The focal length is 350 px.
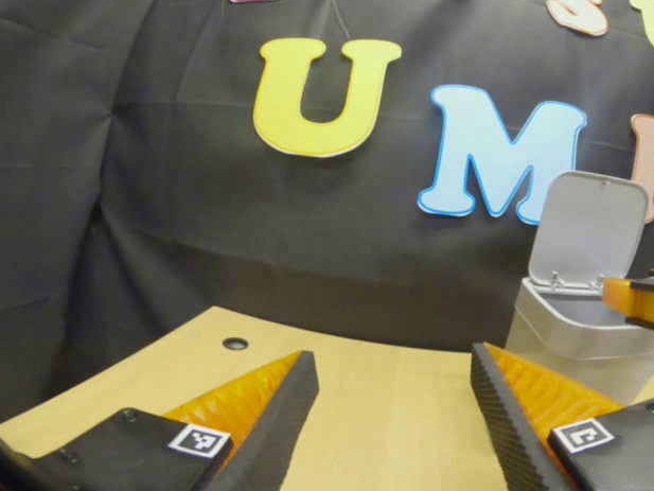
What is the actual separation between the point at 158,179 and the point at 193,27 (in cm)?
36.5

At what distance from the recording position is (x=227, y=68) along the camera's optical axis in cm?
53.7

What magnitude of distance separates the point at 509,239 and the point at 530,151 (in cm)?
17.3

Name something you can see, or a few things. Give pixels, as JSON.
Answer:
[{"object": "pale wood-grain tabletop", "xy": [381, 469]}, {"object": "garbage bin", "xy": [586, 343]}]

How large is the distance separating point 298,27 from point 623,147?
64.7cm

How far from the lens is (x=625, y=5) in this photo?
307 mm

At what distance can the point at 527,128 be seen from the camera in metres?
0.443

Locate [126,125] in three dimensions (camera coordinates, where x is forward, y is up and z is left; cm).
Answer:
(60.6, 26.9, 45.2)

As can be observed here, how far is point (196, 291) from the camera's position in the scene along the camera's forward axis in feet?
2.153

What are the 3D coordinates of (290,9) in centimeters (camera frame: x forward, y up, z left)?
(48.9, 49.1, 9.3)

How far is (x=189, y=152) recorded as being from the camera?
58.5cm

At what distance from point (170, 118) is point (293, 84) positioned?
0.869ft

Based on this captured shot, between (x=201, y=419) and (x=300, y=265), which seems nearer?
(x=201, y=419)

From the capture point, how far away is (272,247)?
595 millimetres

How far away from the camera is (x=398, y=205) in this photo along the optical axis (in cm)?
52.8

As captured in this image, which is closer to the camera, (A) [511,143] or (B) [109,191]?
(A) [511,143]

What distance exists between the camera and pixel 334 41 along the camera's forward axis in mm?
482

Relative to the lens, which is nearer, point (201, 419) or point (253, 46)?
point (201, 419)
